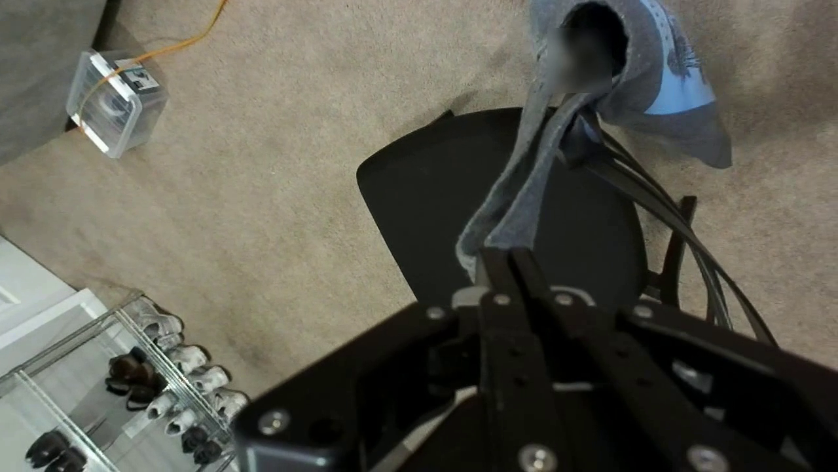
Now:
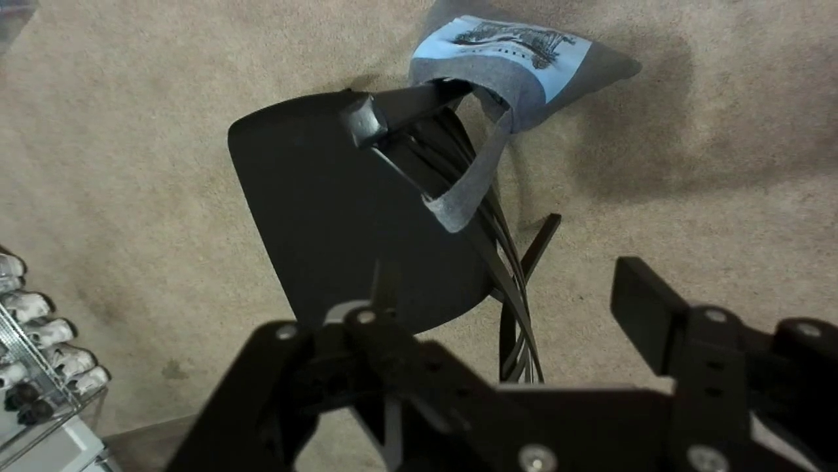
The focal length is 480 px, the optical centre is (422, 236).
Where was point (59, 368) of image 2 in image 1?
[221, 411]
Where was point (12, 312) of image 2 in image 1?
[177, 365]
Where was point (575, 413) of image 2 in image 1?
on the gripper
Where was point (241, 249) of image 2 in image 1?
[366, 281]
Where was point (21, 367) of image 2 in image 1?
[191, 413]
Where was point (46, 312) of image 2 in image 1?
[204, 361]
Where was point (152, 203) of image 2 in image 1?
[281, 251]
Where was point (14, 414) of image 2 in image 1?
[191, 455]
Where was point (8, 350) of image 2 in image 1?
[178, 398]
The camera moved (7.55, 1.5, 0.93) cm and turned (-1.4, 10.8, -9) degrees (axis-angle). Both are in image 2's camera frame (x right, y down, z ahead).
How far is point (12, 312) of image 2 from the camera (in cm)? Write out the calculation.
In image 1: (177, 365)
Lens distortion: small
Corrected for the turn = (177, 365) rotated by (1.4, -10.8, 9) degrees = (32, 316)
Shift in x = 32 - 12 = 20 px
Pixels from centre = 32 - 422 = -390 px
Depth = (focal length * move right - pixels from centre * move ahead) / shift = (480 * 7.55 - (-390) * 0.93) / 20 = (3624 - (-362.7)) / 20 = 3986.7 / 20 = 199.3 cm
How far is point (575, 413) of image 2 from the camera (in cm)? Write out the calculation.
In image 1: it moves with the camera, so can't triangulate
Depth by eye: about 9.0 cm
